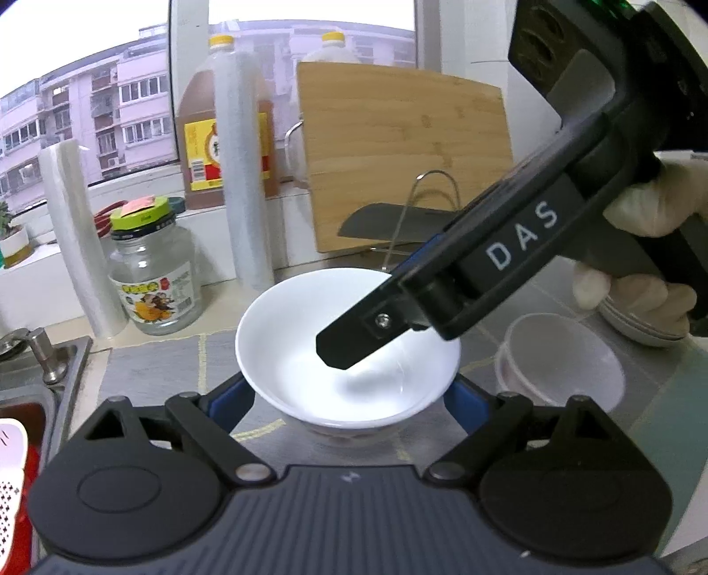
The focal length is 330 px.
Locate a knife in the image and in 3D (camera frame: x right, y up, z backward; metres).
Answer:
[390, 221], at (0.050, 0.096, -0.410)

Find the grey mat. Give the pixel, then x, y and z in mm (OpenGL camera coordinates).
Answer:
[168,372], at (-185, -76, -293)

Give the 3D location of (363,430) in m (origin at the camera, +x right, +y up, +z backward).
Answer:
(0.005, -0.050, -0.117)

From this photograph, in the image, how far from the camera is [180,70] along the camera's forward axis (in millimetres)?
368

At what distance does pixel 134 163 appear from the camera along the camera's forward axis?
0.434 meters

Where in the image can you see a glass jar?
(151, 274)

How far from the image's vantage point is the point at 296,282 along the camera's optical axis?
0.193 meters

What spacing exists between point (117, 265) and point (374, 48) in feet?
1.985

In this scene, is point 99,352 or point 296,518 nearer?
point 296,518

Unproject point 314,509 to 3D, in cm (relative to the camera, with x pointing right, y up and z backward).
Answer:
(-0.6, -3.7, -4.8)

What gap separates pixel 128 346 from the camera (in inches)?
12.78

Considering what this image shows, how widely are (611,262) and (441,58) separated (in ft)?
2.074

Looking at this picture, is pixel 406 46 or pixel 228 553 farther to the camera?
pixel 406 46

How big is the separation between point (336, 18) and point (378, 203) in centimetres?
42.4

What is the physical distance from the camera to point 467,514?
46 mm

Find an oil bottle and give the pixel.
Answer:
(208, 124)

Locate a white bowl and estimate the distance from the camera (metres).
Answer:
[302,369], 0.186 metres

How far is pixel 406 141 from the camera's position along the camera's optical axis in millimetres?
407

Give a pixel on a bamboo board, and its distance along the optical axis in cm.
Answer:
(407,151), 41.0 cm

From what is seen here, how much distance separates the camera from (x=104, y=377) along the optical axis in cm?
27.9

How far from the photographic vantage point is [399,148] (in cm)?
40.5

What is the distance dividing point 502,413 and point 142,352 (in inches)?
14.42
